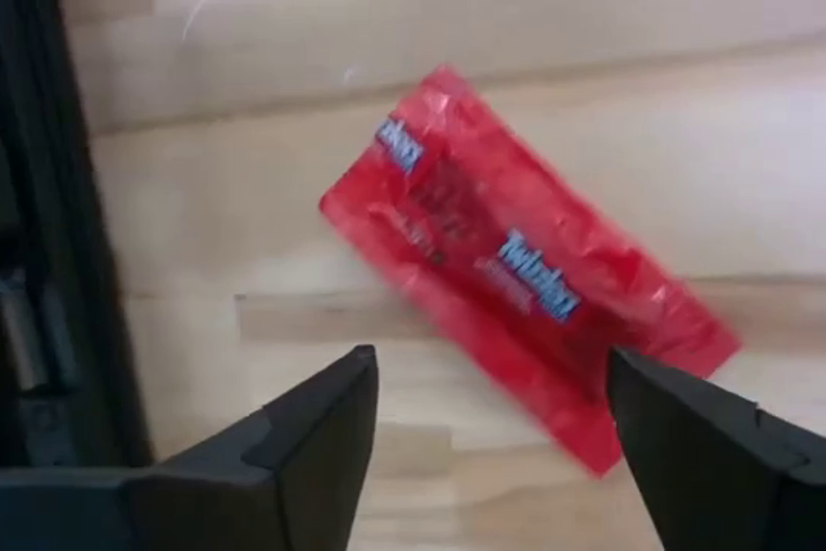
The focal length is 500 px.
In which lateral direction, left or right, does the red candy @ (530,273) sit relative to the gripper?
Right.
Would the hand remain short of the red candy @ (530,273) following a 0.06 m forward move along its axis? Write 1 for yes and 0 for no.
0
